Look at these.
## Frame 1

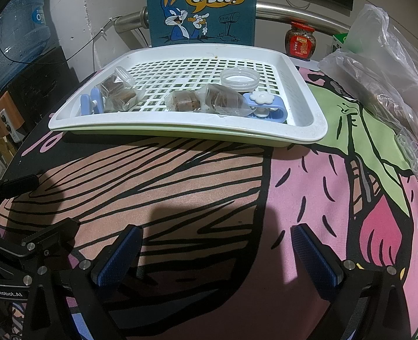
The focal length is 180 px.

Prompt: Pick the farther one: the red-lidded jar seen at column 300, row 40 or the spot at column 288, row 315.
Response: Looks like the red-lidded jar seen at column 300, row 40.

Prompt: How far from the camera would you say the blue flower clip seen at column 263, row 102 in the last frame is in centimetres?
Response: The depth is 14.2 cm.

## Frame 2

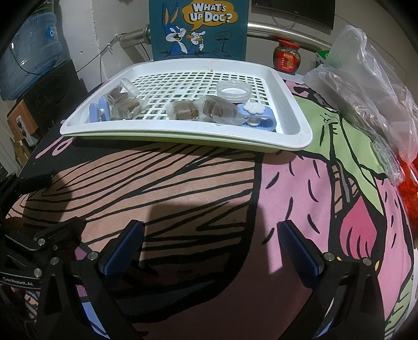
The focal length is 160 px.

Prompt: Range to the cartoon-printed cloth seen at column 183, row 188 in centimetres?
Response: Somewhere near 13.2 cm.

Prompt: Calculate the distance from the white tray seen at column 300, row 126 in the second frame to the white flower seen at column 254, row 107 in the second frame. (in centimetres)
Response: Straight line: 5.0 cm.

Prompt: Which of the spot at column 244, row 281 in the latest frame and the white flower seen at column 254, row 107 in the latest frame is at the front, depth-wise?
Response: The closer one is the spot at column 244, row 281 in the latest frame.

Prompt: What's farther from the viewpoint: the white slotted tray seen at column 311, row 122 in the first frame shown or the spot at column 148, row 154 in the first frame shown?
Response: The spot at column 148, row 154 in the first frame shown is farther.

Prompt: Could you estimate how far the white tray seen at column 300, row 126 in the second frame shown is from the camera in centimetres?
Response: 13.1 cm or so.

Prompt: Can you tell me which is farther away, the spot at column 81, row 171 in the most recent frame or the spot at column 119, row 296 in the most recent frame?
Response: I'd go with the spot at column 81, row 171 in the most recent frame.

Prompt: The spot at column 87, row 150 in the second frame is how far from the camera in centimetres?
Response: Estimated at 16.4 cm.

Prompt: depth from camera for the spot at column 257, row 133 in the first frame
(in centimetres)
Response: Looks like 11.8 cm.

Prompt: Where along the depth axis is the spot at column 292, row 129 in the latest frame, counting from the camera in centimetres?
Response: Roughly 14.5 cm from the viewpoint.

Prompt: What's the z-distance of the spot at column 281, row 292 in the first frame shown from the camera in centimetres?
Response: The camera is 8.3 cm from the spot at column 281, row 292 in the first frame shown.

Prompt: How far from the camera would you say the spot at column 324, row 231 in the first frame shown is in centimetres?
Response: The depth is 10.4 cm.

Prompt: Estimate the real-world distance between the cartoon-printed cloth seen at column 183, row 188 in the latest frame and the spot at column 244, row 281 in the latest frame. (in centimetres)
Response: roughly 8.7 cm

